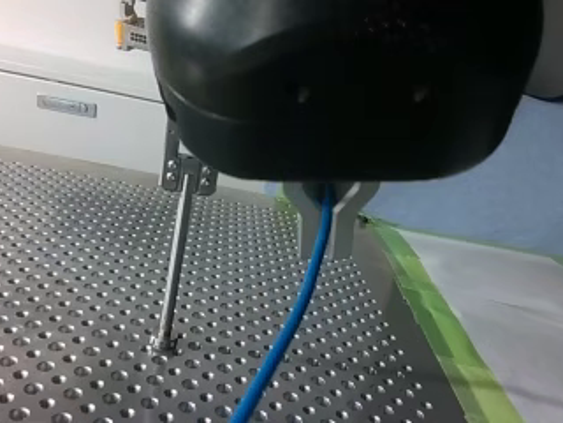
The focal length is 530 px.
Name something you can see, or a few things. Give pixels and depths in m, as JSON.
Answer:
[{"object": "green tape", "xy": [433, 300], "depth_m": 0.503}]

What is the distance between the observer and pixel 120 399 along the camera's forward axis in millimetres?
283

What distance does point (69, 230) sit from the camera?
0.480 meters

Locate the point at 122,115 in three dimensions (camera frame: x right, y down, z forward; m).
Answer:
(-0.332, -0.200, 1.125)

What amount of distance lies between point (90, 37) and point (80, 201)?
877 mm

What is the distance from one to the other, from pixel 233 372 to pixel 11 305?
6.02 inches

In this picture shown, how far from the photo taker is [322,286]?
0.478m

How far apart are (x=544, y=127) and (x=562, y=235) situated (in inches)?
12.11

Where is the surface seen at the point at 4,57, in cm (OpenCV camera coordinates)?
(-58.2, -32.3, 113.8)

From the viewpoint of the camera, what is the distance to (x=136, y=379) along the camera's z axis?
0.302 meters

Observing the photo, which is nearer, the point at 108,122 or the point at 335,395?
the point at 335,395

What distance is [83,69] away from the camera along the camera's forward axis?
3.865ft

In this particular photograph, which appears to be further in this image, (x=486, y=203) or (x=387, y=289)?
(x=486, y=203)

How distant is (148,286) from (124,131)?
0.790 metres

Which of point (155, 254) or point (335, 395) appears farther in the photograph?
point (155, 254)

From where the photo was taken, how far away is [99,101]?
3.658ft

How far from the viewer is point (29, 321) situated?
13.14 inches

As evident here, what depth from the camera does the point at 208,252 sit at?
0.499 metres
